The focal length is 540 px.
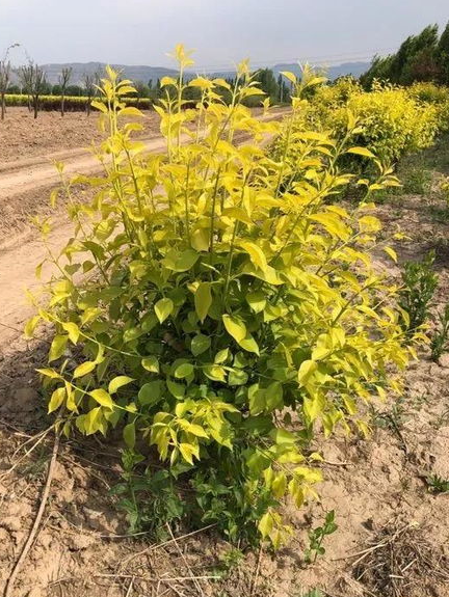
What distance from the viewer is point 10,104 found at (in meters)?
37.2

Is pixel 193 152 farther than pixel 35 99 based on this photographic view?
No

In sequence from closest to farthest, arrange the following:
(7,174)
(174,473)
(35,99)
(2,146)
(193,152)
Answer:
1. (193,152)
2. (174,473)
3. (7,174)
4. (2,146)
5. (35,99)

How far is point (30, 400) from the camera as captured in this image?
2.64 meters

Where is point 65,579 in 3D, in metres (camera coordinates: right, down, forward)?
(-0.58, 1.03, 1.95)

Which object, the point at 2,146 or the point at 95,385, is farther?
the point at 2,146

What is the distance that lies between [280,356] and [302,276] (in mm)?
322

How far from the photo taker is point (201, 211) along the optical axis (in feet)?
6.31

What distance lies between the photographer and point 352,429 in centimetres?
291

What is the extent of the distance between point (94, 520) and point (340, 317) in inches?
49.6

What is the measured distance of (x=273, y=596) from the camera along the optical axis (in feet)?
6.67

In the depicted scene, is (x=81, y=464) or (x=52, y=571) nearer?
(x=52, y=571)

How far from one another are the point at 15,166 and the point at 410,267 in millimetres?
8347

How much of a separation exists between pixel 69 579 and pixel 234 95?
5.84 ft

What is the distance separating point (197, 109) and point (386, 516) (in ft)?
6.20

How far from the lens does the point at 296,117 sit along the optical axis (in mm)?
1931

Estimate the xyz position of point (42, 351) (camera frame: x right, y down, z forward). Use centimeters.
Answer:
(-106, 31, 312)

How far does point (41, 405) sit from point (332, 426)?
1.40 meters

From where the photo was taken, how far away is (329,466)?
2631mm

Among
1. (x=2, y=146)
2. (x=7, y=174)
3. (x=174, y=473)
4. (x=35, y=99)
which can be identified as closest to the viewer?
(x=174, y=473)

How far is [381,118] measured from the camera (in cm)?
762

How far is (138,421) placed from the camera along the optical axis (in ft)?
7.85

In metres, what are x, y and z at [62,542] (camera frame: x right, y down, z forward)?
(-0.62, 0.94, 2.04)
